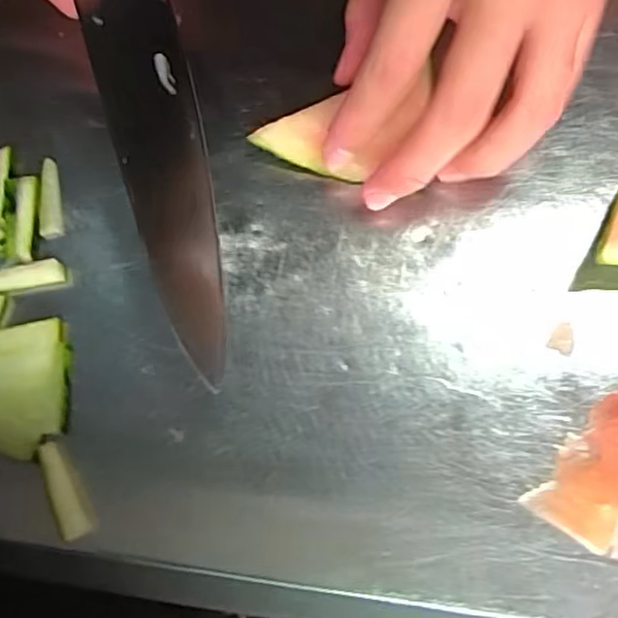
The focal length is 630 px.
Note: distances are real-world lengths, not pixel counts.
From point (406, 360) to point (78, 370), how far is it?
12.7 centimetres

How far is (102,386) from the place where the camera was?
249 mm

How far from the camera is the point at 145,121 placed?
23.3 centimetres

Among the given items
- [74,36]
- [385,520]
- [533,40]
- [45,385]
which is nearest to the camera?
[533,40]

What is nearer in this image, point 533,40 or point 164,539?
point 533,40

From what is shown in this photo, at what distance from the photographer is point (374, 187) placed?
23.5 cm

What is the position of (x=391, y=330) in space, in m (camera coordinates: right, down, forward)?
(0.032, 0.008, 0.245)

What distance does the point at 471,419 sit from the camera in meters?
0.231

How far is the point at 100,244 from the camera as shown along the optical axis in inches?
10.40

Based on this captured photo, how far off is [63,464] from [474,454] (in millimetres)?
150

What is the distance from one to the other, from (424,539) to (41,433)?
5.74 inches

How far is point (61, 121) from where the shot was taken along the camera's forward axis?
28.2 centimetres

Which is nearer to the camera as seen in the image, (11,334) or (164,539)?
(164,539)

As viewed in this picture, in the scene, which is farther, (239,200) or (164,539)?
(239,200)

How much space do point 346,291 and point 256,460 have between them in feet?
0.236

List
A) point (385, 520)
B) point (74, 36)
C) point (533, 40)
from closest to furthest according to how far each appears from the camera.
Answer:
point (533, 40) < point (385, 520) < point (74, 36)

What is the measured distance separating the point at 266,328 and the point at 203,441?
4.8 cm

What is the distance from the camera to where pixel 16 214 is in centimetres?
26.3

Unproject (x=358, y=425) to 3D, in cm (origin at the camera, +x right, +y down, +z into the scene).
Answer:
(1.9, 4.2, 23.6)

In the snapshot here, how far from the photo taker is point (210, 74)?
0.926 feet

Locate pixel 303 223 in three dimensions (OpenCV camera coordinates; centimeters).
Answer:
(-0.2, -3.5, 25.8)

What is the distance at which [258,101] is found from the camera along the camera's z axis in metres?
0.274

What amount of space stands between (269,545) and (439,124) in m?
0.158
